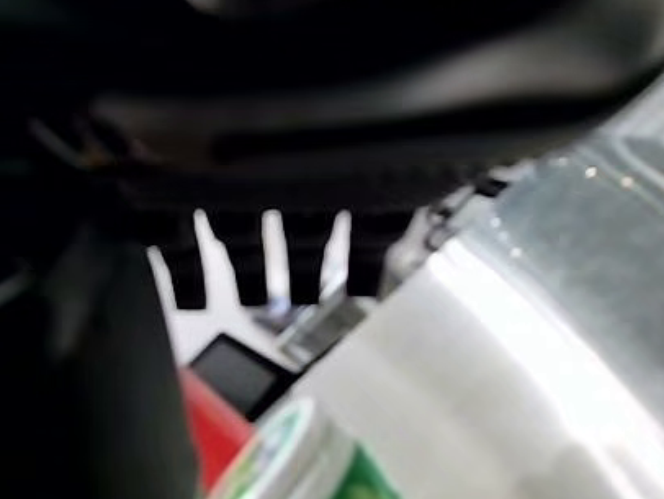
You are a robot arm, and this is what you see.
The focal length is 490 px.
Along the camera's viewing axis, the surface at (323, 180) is 6.6 cm out.
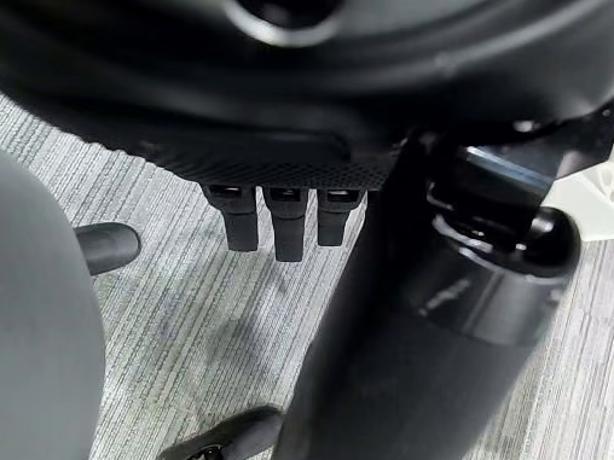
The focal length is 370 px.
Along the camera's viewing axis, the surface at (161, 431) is 56.9 cm out.
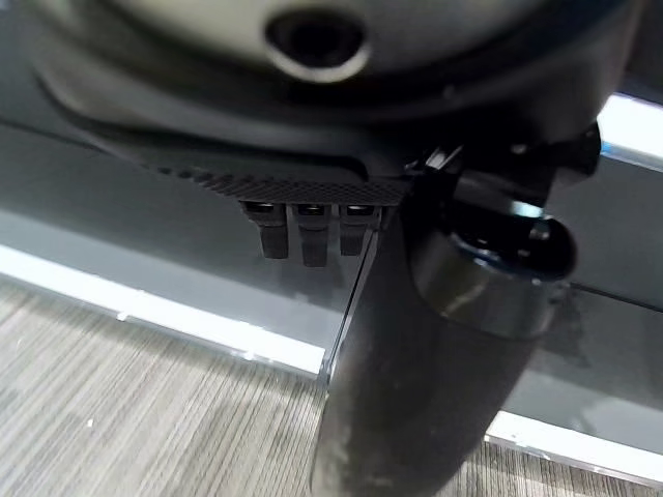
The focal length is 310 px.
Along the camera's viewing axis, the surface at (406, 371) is 7.7 cm out.
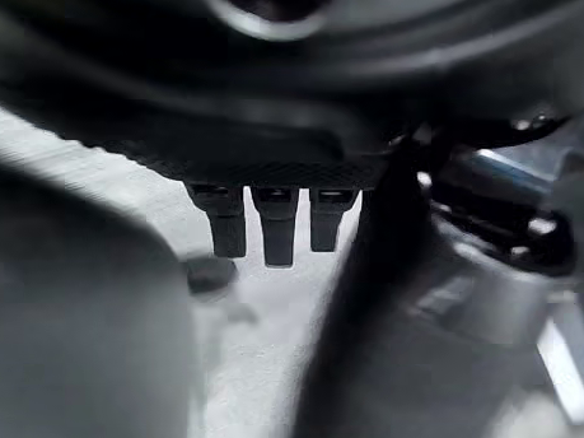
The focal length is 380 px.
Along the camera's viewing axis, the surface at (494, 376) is 6.0 cm out.
